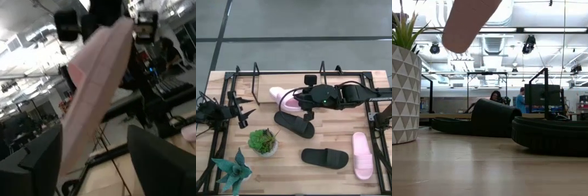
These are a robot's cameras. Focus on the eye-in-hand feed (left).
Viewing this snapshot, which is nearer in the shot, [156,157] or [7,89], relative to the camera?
[156,157]

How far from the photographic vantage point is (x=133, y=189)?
1.493 ft

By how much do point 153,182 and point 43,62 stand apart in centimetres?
473.5

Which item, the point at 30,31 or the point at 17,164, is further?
the point at 30,31

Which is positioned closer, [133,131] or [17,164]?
[17,164]

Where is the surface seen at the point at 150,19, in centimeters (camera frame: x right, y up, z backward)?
(8.0, 12.0, -28.9)

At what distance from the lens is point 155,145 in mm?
79

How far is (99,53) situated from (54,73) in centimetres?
455.7

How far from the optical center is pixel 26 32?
3.70 m

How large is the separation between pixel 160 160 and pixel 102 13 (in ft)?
0.88

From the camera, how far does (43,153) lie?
0.220 feet

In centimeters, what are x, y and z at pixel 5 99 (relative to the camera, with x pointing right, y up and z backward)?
(-228.9, -2.8, -432.7)

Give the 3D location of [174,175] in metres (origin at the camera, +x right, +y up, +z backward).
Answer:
(0.026, -0.027, -0.065)

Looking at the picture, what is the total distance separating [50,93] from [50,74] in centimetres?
47.3

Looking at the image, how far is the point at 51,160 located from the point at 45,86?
15.234 ft

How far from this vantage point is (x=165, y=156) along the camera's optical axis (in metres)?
0.07

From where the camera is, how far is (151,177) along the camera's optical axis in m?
0.08

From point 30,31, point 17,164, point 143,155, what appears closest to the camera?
point 17,164

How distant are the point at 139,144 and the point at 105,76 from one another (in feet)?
0.32

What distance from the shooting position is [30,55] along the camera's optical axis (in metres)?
4.42

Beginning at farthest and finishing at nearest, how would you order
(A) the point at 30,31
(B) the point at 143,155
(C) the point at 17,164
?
(A) the point at 30,31
(B) the point at 143,155
(C) the point at 17,164

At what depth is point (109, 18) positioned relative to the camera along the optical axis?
293 mm

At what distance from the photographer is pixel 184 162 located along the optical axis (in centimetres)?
6.6
